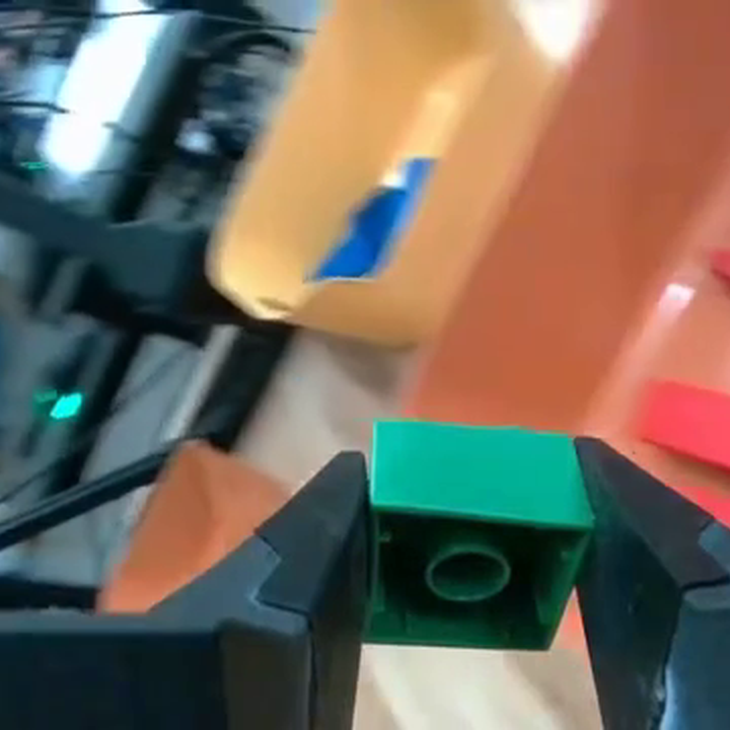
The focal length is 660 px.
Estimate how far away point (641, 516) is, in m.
0.08
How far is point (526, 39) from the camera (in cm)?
42.8
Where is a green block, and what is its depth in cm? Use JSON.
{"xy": [477, 532], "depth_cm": 9.5}
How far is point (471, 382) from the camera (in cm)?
31.3
